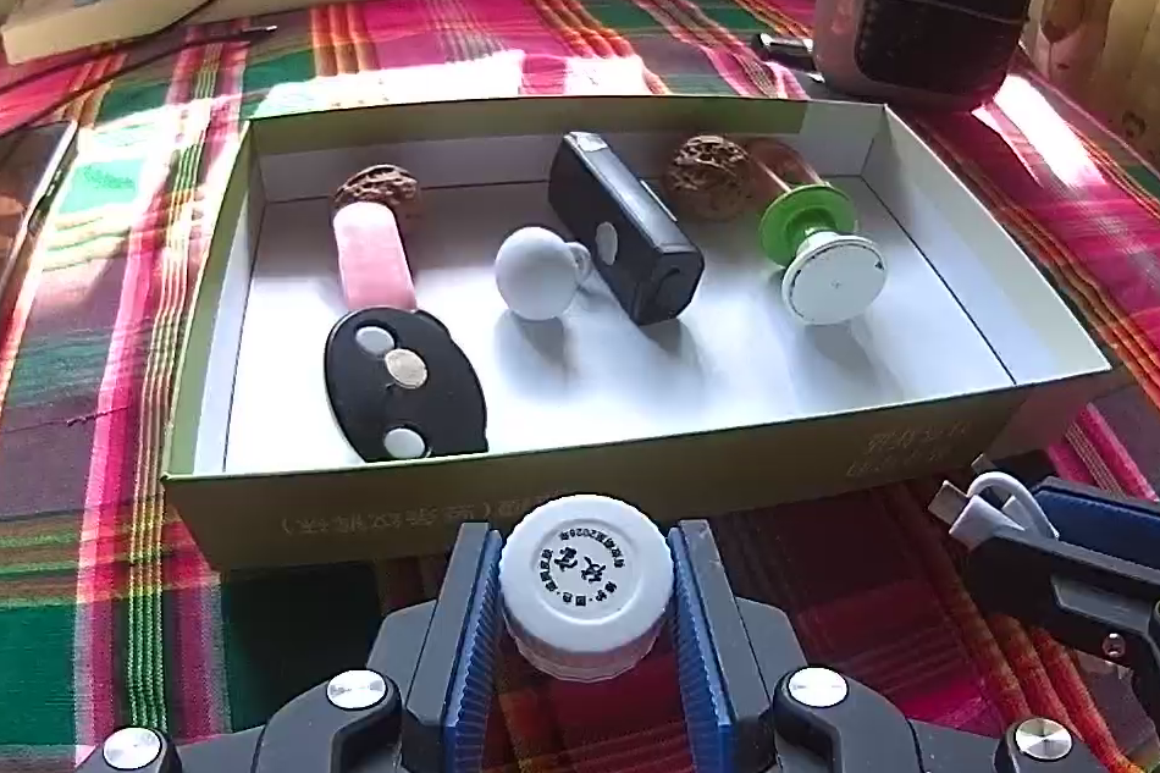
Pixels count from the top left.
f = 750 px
<question>To reach the black oval remote from the image centre, should the gripper move towards or away from the image's right edge?</question>
<answer>away from</answer>
<question>If a pan meant to centre the black oval remote went the right way but far too far, which edge of the view would the black oval remote drift toward, left or right?</question>
<answer>right</answer>
